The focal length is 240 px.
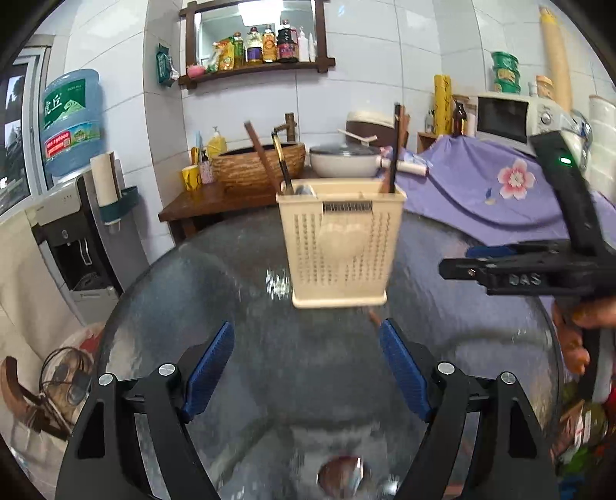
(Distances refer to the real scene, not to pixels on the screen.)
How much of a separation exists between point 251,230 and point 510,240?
2.561 feet

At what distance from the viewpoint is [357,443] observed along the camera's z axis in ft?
0.544

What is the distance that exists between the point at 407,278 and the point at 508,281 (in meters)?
0.255

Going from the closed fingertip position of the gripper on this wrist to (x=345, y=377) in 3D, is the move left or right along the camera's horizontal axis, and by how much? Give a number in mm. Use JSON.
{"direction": "right", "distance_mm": 41}

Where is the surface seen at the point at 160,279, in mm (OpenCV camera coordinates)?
(-288, 41, 397)

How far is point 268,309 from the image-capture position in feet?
1.074

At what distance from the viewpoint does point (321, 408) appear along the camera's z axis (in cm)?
20.2

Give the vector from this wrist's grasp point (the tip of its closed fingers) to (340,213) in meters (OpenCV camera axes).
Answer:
(0.035, -0.083, 0.116)

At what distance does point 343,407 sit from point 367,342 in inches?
3.58

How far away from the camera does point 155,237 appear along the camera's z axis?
856mm

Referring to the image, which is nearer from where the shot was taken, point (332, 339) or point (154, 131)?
point (332, 339)

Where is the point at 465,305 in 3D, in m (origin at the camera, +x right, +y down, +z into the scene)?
(0.243, 0.073, 0.301)

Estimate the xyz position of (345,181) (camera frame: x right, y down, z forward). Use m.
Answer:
(0.050, -0.101, 0.297)

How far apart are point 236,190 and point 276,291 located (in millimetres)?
614

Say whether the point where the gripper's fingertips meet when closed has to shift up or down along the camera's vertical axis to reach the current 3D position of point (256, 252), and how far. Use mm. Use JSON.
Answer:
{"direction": "up", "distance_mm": 46}

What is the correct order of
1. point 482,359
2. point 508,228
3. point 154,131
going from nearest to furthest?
point 482,359, point 508,228, point 154,131

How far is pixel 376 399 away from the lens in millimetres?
204

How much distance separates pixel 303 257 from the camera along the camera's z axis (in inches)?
11.07

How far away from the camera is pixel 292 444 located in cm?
16.9

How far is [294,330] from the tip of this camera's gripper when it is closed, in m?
0.173

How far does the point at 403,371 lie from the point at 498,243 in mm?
770

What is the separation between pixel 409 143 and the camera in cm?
117.9

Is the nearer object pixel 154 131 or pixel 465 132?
pixel 154 131

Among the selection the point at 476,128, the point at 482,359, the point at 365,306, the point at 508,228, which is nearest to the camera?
the point at 482,359

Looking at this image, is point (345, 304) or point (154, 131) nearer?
point (345, 304)

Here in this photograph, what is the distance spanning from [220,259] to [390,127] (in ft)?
3.021

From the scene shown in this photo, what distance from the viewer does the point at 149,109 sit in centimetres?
61.7
